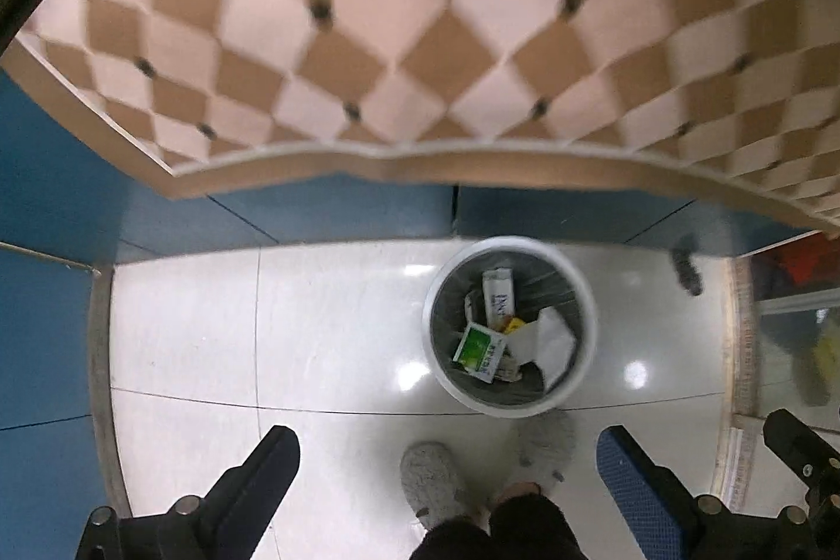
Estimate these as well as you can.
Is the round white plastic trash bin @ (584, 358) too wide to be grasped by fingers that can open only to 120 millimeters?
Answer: Yes
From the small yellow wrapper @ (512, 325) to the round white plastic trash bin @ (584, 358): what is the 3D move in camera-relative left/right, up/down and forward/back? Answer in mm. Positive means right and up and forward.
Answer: +86, -46, -104
